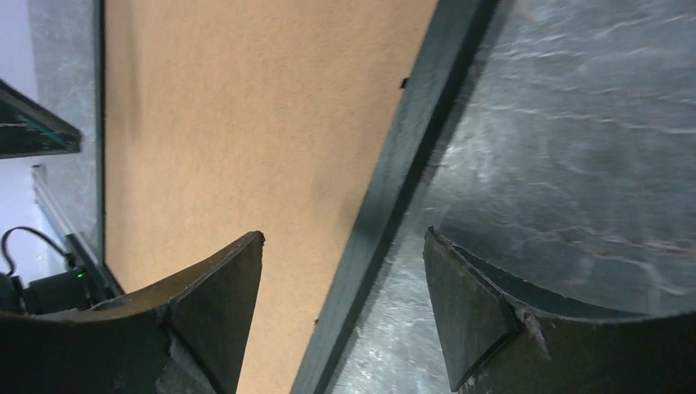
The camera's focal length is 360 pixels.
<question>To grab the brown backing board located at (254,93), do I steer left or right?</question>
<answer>left</answer>
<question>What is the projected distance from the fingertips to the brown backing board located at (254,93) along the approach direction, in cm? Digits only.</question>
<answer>8.9</answer>
